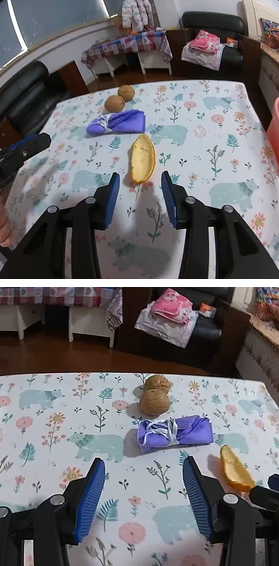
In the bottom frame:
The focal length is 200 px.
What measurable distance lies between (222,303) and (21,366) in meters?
1.559

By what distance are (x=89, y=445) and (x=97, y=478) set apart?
0.115 m

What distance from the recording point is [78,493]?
86mm

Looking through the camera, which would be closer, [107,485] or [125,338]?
[107,485]

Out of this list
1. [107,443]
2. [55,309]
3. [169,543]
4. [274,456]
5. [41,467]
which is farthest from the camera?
[55,309]

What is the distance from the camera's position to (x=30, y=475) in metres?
0.176

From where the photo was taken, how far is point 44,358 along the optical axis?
127.3cm

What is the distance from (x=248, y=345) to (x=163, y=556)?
55.90 inches

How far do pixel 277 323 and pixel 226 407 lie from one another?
4.889 ft

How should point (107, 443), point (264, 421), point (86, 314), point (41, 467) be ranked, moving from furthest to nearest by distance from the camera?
point (86, 314)
point (264, 421)
point (107, 443)
point (41, 467)

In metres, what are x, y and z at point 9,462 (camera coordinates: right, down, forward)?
(-0.140, 0.041, 0.180)

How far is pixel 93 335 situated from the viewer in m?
1.578

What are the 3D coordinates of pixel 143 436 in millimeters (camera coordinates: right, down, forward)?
(4, 11, 214)

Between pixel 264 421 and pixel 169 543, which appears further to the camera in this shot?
pixel 264 421

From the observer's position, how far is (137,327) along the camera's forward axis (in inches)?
48.10

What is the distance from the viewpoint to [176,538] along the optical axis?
0.158 metres

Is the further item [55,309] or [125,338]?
[55,309]

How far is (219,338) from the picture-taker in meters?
1.211

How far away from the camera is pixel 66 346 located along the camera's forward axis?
1.433 m

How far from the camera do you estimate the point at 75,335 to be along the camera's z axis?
5.037 ft

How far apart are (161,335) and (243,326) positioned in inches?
23.73

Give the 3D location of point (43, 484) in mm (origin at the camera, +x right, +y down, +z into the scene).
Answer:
(-94, 58, 174)

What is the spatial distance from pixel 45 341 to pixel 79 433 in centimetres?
160.4
